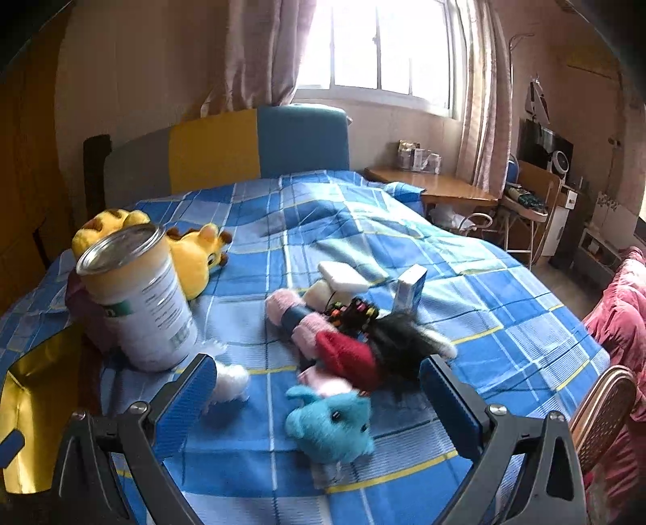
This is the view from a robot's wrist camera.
At which pixel can you see a yellow plush animal, and how far away, in inches? If something is missing from the image, reply none. [189, 252], 14 inches
Can you tell if the spot at [120, 248] is closer to the camera than the spot at [310, 270]? Yep
Locate the white fluffy wad with one point. If something is missing from the image, reply none. [229, 382]
Locate the tall protein can with one point. If something is missing from the image, reply none. [137, 299]
Which has the lower depth value, the spot at [160, 260] or the spot at [253, 314]? The spot at [160, 260]
